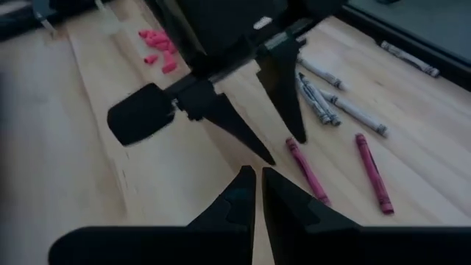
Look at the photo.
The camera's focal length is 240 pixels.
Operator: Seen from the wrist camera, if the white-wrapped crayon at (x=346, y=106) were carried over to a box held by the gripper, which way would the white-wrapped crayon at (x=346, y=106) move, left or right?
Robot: Left
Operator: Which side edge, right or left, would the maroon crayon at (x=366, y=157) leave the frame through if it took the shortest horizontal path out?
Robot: Right
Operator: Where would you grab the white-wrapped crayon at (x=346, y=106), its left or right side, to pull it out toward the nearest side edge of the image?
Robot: Right
